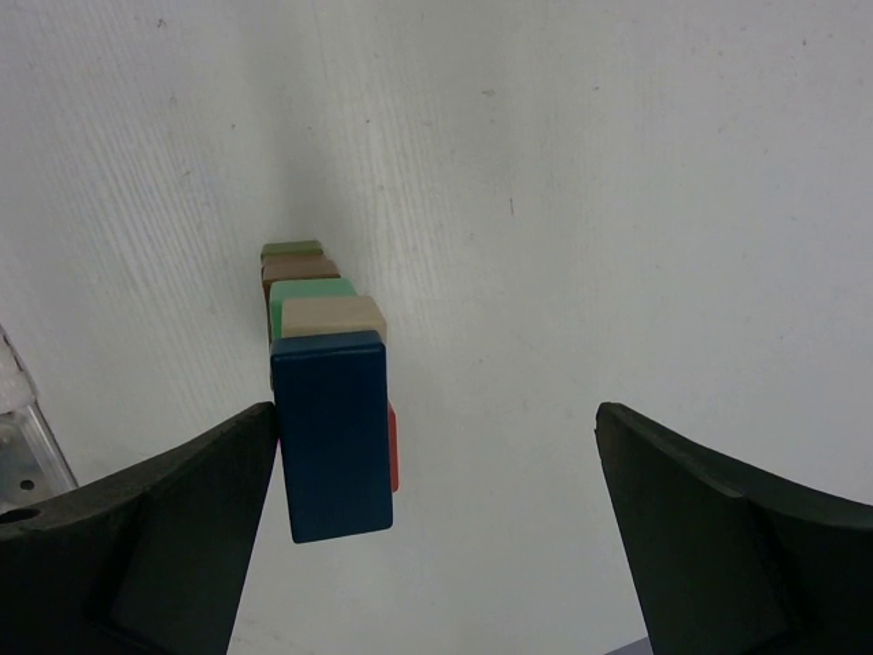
Q: is the blue block at pixel column 329, row 375 thinner than 10mm across
[1] Yes [2] No
A: 2
Q: How far is the green block at pixel column 287, row 289 from where the picture was taken?
[1] 189mm [2] 350mm
A: 1
Q: How long is the blue block at pixel column 329, row 375 in reality?
[1] 58mm [2] 29mm
A: 1
Q: What distance separates the blue block at pixel column 329, row 375 from the camera?
[1] 140mm [2] 87mm
A: 1
